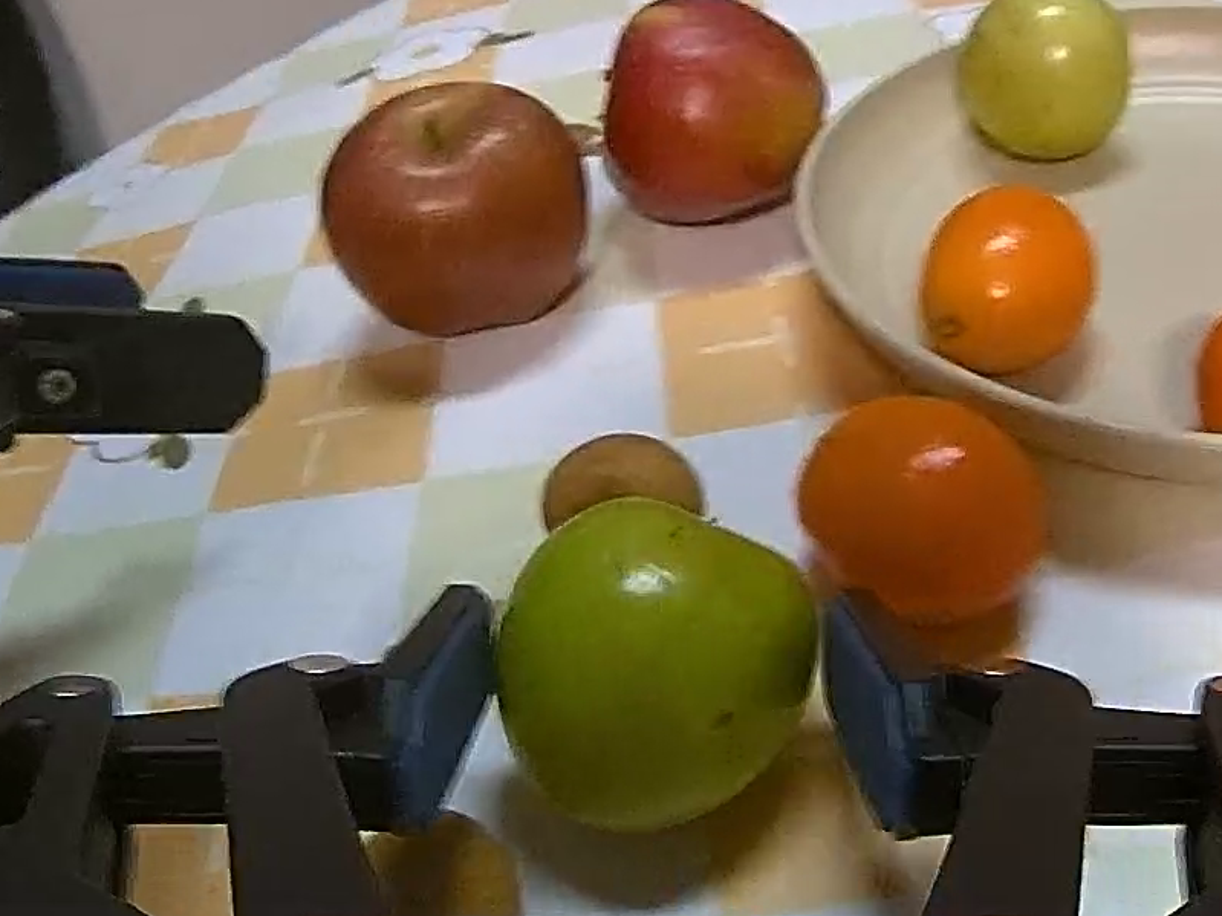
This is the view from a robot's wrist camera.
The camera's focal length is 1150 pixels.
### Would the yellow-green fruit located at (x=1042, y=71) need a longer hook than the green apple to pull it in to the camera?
Yes

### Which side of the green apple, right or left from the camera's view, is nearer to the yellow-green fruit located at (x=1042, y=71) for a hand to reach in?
Right

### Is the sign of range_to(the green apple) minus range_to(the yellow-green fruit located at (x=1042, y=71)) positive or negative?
Negative

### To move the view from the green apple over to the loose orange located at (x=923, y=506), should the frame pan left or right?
Right

